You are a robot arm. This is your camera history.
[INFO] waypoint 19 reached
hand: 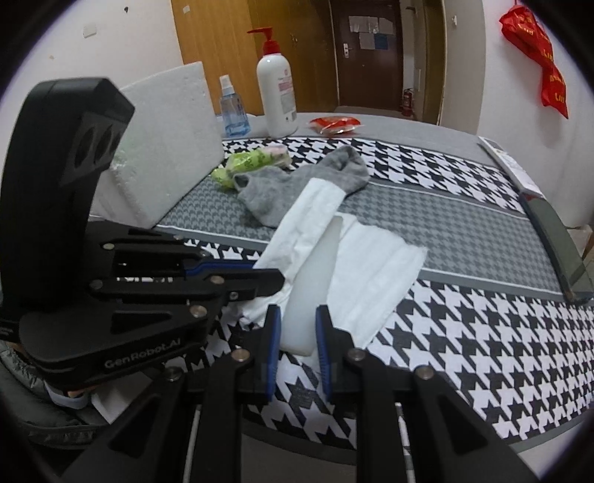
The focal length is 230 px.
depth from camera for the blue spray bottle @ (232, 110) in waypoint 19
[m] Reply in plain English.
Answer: Approximately 0.355m.
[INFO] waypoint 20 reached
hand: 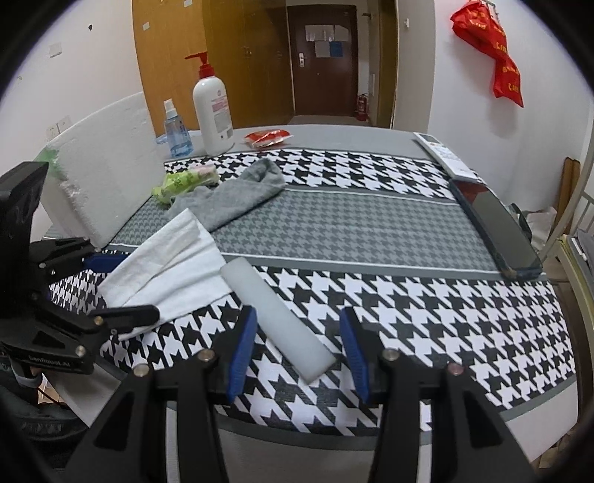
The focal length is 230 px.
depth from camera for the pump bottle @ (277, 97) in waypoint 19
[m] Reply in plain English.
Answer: Maybe 0.289m.
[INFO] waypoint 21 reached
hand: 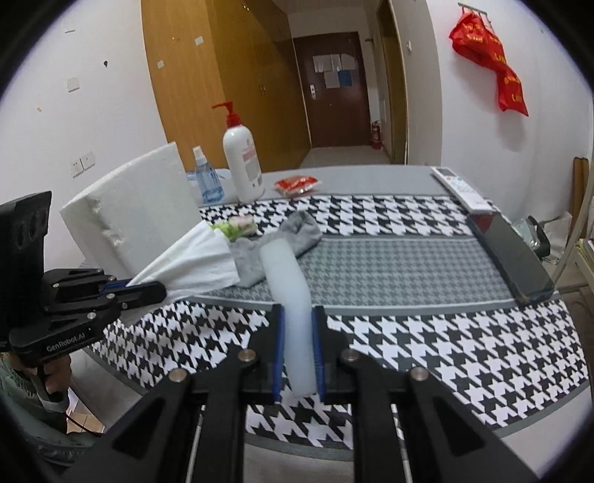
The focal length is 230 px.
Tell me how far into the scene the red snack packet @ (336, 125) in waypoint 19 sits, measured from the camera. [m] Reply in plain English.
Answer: Maybe 0.309m.
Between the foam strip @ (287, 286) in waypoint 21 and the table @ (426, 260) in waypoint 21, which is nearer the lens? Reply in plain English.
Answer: The foam strip is the nearer one.
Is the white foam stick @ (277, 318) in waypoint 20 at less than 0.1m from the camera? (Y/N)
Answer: N.
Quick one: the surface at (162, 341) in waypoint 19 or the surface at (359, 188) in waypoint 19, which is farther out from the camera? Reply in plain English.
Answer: The surface at (359, 188) in waypoint 19 is further away.
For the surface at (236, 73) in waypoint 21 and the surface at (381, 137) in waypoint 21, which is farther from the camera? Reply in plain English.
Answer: The more distant is the surface at (381, 137) in waypoint 21.
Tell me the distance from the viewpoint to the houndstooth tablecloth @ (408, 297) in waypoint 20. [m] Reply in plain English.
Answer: About 0.152m.
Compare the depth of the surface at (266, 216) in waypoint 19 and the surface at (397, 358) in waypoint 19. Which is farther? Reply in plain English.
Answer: The surface at (266, 216) in waypoint 19, I'd say.
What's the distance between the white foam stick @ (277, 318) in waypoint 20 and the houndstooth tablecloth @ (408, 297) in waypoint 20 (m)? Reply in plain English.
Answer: Approximately 0.097m.
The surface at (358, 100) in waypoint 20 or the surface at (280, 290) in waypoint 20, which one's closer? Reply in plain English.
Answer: The surface at (280, 290) in waypoint 20.
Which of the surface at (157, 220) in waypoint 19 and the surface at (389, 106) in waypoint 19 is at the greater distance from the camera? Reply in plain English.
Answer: The surface at (389, 106) in waypoint 19 is the more distant one.
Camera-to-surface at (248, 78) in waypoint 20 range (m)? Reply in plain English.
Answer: 1.507m from the camera.
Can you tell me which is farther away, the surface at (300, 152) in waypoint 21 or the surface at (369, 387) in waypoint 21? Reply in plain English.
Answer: Farther: the surface at (300, 152) in waypoint 21
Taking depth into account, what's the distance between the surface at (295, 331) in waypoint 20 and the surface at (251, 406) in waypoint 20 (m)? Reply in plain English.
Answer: ~0.055m
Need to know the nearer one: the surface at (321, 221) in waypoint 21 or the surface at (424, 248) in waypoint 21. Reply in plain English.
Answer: The nearer one is the surface at (424, 248) in waypoint 21.
